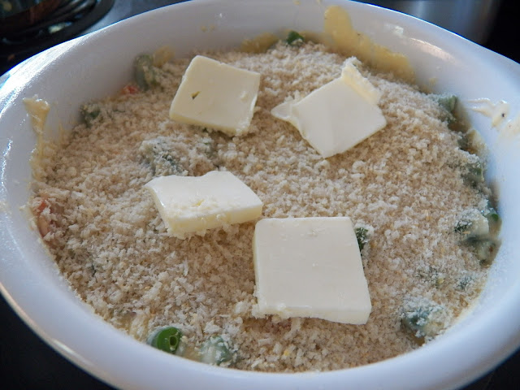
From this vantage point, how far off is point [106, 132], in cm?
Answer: 29.1 cm
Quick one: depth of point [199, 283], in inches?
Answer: 9.6 in
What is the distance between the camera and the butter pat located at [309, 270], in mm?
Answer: 239 mm
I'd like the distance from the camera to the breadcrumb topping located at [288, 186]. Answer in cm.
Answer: 27.0 cm
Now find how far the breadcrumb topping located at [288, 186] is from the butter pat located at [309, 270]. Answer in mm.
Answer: 41 mm
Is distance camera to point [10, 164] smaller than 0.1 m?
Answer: no
